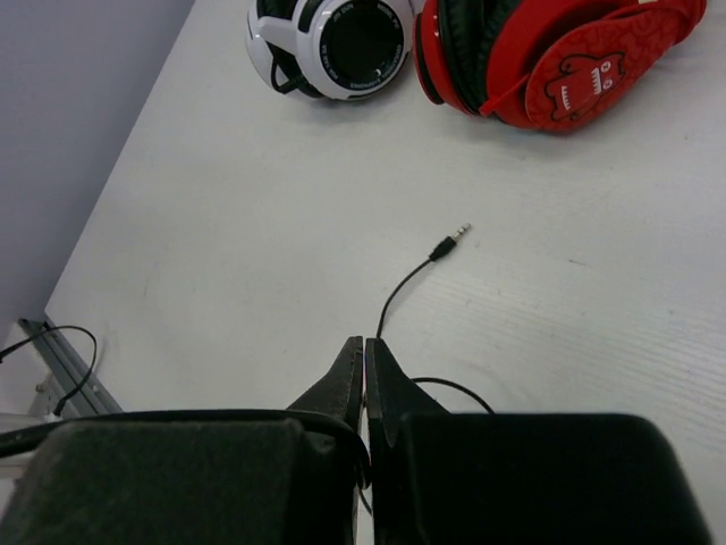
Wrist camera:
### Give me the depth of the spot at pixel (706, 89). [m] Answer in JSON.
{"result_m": 0.235}

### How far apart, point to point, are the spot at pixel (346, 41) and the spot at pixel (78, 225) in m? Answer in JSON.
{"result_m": 0.593}

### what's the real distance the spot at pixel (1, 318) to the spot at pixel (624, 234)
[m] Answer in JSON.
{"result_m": 0.824}

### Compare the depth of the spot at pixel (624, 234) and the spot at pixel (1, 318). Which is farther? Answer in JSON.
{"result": "spot at pixel (1, 318)"}

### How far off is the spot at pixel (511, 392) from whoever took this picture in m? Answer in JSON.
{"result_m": 0.245}

